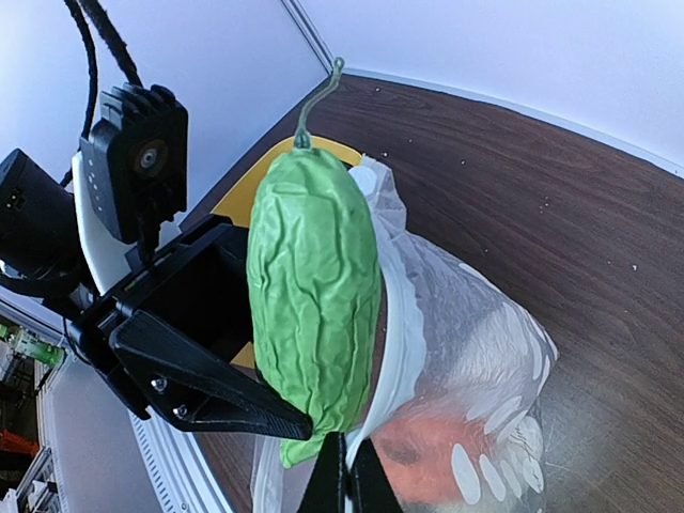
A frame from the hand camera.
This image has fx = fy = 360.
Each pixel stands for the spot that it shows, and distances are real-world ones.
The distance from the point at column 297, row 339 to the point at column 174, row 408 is 0.082 m.
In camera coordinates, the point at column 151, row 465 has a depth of 0.463 m.
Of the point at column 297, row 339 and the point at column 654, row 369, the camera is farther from the point at column 654, row 369.
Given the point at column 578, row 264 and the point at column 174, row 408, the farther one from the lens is the point at column 578, row 264.
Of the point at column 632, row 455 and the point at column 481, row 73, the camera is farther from the point at column 481, row 73.
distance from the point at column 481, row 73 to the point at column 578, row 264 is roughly 0.360 m
